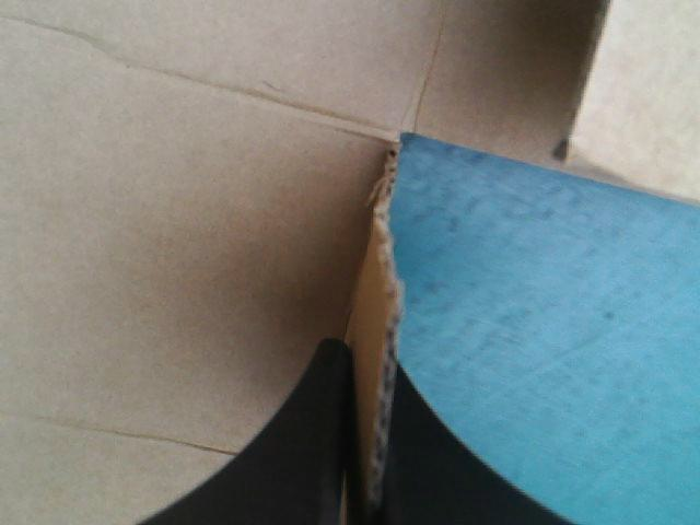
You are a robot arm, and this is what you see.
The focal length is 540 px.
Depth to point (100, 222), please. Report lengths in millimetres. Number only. 138
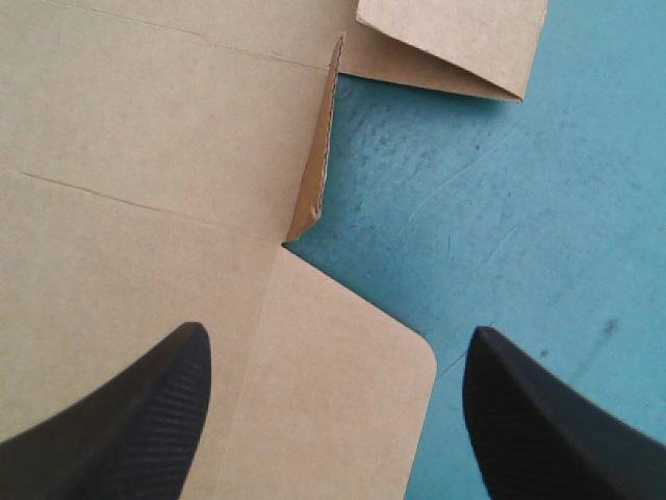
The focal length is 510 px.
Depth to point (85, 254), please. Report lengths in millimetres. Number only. 294
